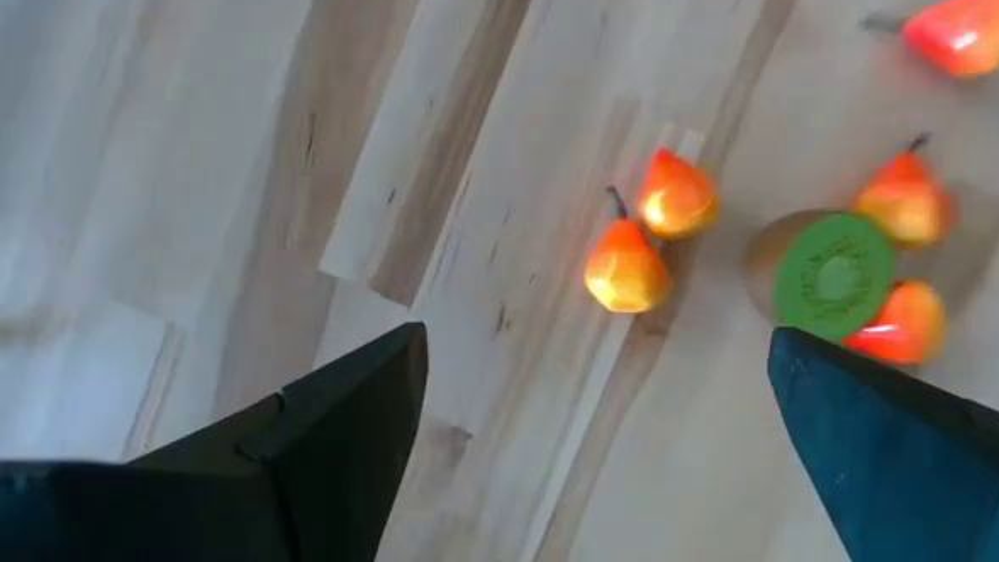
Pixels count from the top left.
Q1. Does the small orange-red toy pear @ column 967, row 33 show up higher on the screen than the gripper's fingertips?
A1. Yes.

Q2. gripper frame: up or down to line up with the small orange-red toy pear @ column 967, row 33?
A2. In gripper coordinates, the vertical direction toward the small orange-red toy pear @ column 967, row 33 is up.

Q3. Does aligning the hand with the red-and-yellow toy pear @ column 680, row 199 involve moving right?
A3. Yes.

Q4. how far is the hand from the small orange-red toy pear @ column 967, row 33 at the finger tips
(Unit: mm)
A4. Distance from the claw tips to the small orange-red toy pear @ column 967, row 33 is estimated at 189 millimeters.

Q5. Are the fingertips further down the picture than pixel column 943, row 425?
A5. No.

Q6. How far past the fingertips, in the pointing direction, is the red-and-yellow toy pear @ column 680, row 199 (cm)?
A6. For the fingertips to be even with the red-and-yellow toy pear @ column 680, row 199, the arm must advance 9.6 centimeters.

